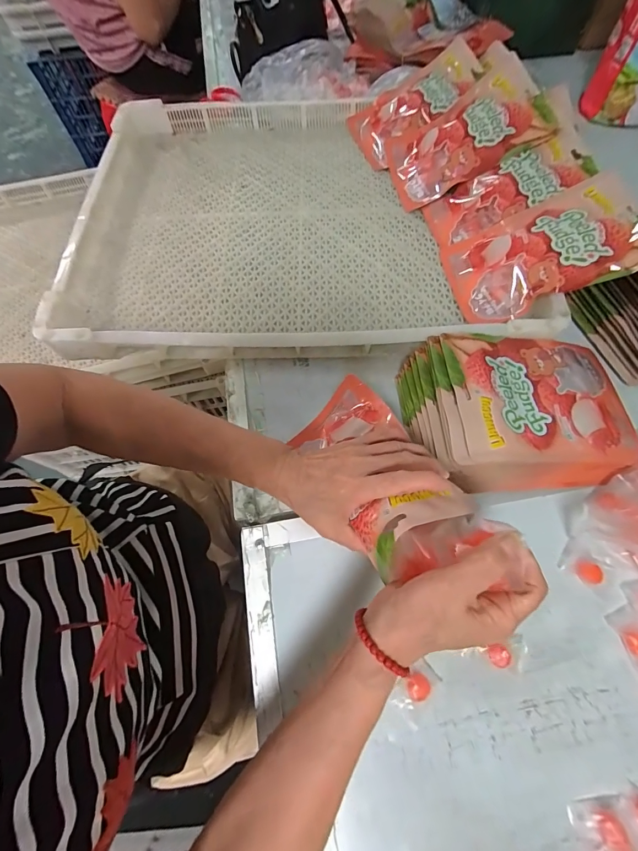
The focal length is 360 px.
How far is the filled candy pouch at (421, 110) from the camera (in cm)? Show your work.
Edges: (360, 149), (478, 60)
Real size ≈ 25.1 cm
Apparent size = √((478 - 360)² + (149 - 60)²) = 148 px
Depth = focal length · real size / apparent size = 360 · 25.1 / 148 = 61.1 cm
